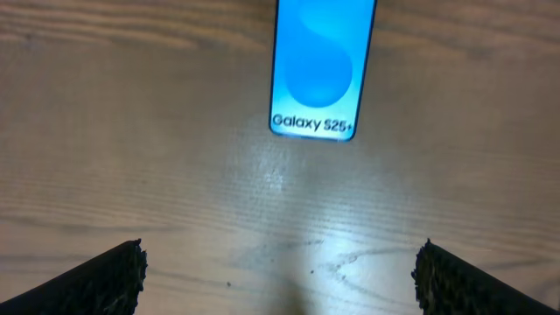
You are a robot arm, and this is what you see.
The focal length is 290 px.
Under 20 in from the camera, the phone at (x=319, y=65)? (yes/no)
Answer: yes
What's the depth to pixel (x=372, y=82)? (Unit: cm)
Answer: 23.7
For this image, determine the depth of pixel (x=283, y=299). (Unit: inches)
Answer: 12.7
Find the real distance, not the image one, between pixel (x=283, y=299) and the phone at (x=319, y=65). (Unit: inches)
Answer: 10.0
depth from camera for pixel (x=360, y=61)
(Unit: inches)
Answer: 8.8
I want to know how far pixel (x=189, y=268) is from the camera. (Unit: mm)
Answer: 319
